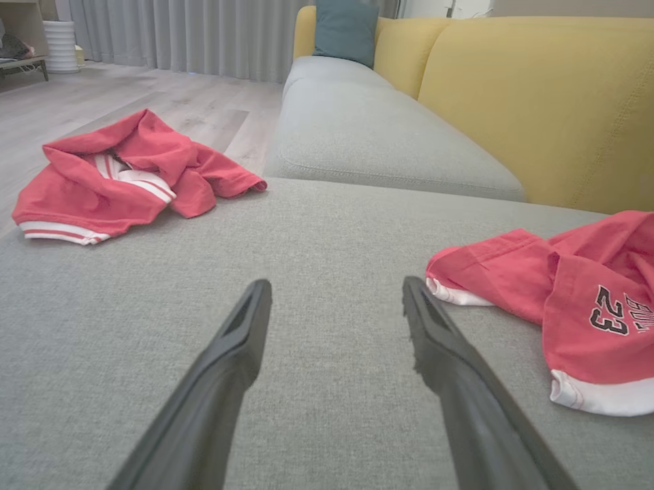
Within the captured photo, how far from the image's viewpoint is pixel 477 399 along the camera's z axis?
0.209ft

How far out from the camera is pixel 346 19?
2.439m

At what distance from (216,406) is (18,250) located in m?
0.336

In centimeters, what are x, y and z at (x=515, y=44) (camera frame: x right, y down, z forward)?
(50.7, -54.2, 88.7)

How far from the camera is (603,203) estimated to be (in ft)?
2.105

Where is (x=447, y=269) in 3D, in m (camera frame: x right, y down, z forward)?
(0.100, 0.021, 0.275)

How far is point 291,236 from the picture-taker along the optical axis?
1.085 ft

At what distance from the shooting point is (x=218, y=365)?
0.239ft

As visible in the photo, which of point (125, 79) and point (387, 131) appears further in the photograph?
point (125, 79)

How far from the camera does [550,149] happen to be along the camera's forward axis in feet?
2.316

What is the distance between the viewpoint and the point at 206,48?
3.303 m

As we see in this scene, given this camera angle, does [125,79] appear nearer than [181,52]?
Yes

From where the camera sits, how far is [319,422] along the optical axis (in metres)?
0.186

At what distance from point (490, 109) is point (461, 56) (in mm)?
352

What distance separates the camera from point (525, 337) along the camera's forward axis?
24.9 centimetres

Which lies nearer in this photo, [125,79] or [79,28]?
[125,79]

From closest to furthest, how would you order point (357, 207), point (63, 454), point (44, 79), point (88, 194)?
point (63, 454)
point (88, 194)
point (357, 207)
point (44, 79)

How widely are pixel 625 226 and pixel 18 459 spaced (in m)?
0.447

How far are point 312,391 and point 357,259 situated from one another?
0.137 meters

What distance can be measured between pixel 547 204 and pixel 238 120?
184.3 centimetres

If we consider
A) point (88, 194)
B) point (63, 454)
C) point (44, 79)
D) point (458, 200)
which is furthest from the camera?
point (44, 79)

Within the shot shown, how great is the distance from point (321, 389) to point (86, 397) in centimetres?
13.5

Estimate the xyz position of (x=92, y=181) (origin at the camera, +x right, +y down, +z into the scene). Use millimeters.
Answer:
(-221, -60, 317)
